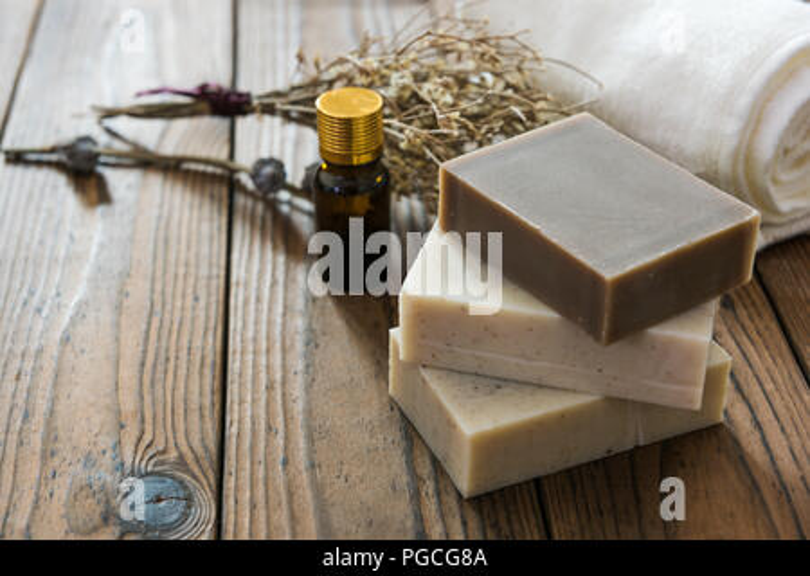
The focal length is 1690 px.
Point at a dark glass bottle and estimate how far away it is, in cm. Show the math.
Location: (351, 173)
Edges: (348, 87), (355, 292)
Span in the image = sqrt((355 - 348)^2 + (292 - 87)^2) = 205 px
Actual span: about 6.5 cm
Distance = focal length * actual span / span in the image = 1690 * 6.5 / 205 = 53.6 cm
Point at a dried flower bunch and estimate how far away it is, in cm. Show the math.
Location: (414, 89)
Edges: (101, 110), (591, 78)
Span in the image = sqrt((591 - 101)^2 + (110 - 78)^2) = 491 px
Actual span: about 16.5 cm
Distance = focal length * actual span / span in the image = 1690 * 16.5 / 491 = 56.8 cm
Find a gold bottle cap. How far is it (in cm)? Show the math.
Location: (350, 126)
Edges: (348, 87), (351, 164)
Span in the image = sqrt((351 - 348)^2 + (164 - 87)^2) = 77 px
Actual span: about 2.4 cm
Distance = focal length * actual span / span in the image = 1690 * 2.4 / 77 = 52.7 cm
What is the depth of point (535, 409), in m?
0.47
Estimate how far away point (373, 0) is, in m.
0.72
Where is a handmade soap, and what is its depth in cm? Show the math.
Location: (533, 420)
Edges: (411, 420), (720, 420)
Span in the image = 720 - 411 = 309 px
Actual span: about 8.7 cm
Distance = focal length * actual span / span in the image = 1690 * 8.7 / 309 = 47.6 cm
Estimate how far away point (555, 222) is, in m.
0.47
